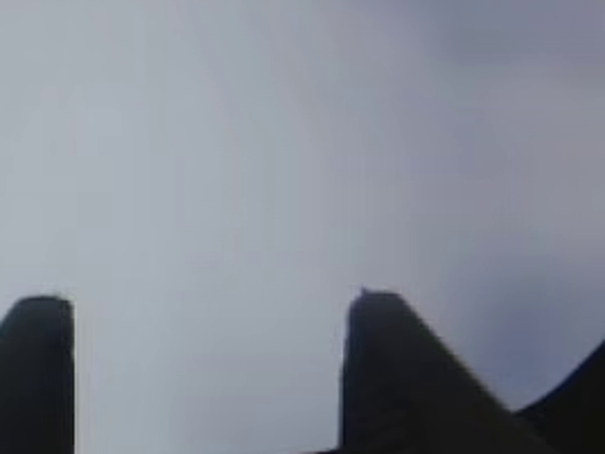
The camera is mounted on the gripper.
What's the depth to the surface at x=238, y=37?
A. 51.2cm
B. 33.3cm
B.
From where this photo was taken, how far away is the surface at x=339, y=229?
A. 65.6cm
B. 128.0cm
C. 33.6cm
C.
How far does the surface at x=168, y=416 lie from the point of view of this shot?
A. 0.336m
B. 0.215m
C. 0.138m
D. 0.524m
A.
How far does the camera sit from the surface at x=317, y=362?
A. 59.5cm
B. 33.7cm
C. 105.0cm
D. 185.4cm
B.
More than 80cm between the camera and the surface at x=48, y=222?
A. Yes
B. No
B.
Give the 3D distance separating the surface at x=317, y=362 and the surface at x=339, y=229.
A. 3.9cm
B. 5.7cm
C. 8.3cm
A.
